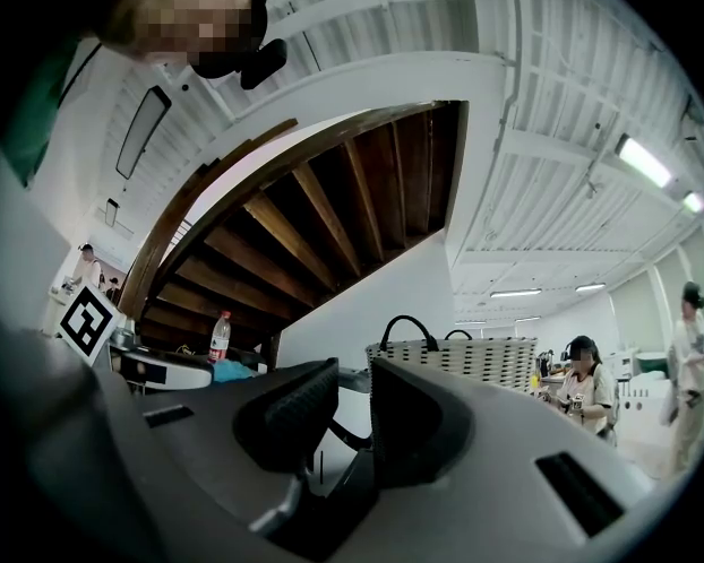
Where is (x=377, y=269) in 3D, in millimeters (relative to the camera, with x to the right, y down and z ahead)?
(258, -121, 1710)

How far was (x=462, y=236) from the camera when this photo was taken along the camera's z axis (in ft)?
5.224

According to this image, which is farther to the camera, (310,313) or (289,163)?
(310,313)

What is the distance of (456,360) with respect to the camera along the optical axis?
0.259 meters

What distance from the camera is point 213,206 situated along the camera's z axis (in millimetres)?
702

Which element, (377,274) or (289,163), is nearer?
(289,163)

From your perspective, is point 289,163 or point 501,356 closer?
point 501,356

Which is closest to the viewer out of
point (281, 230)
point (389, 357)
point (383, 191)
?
point (389, 357)

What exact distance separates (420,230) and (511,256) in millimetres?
1788

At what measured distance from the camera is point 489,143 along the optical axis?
0.696m

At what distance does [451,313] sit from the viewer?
1.444 metres

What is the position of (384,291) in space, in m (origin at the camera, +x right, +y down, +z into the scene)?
(0.311, 0.093, 1.628)

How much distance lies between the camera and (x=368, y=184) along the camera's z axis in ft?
3.472

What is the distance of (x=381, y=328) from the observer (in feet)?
4.981

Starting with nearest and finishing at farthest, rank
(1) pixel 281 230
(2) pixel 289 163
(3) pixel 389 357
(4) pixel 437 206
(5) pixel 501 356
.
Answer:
1. (5) pixel 501 356
2. (3) pixel 389 357
3. (2) pixel 289 163
4. (1) pixel 281 230
5. (4) pixel 437 206

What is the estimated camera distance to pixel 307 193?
798 mm

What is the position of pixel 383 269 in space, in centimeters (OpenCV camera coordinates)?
(31.4, -12.0, 170.2)

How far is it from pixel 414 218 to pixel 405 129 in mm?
839

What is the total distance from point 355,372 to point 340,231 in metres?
1.004

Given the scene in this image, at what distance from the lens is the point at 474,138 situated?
2.307ft

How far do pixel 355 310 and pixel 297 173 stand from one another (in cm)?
125.0

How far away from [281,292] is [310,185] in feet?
2.968

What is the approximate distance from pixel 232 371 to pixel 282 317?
1141 millimetres
